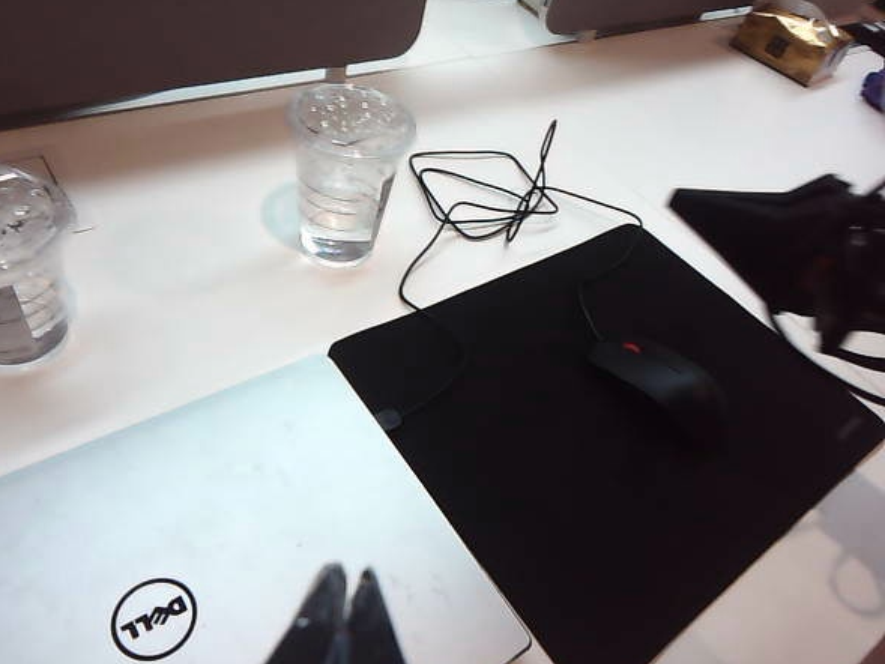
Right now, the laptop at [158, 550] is 12.3 inches from the gripper tips.
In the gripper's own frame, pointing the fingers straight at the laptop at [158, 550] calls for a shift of 5.2 inches to the left and 8.1 inches down.
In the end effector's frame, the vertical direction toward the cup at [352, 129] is down.
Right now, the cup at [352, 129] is 17.4 inches from the gripper tips.
